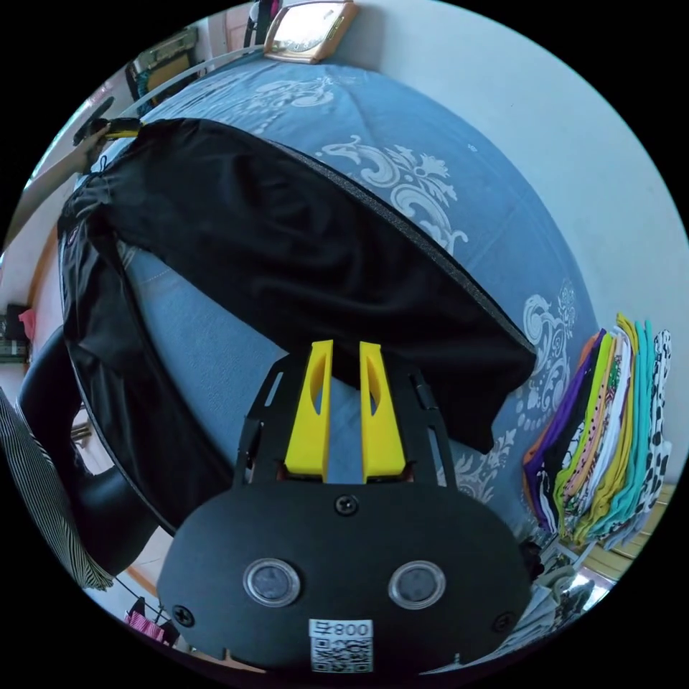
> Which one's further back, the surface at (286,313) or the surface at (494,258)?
The surface at (494,258) is further away.
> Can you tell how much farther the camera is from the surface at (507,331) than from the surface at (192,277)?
My estimate is 6.2 cm.
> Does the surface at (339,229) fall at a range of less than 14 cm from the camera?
no
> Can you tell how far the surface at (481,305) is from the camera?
The surface at (481,305) sits about 29.1 cm away.
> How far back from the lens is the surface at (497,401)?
Somewhere near 29.8 cm.
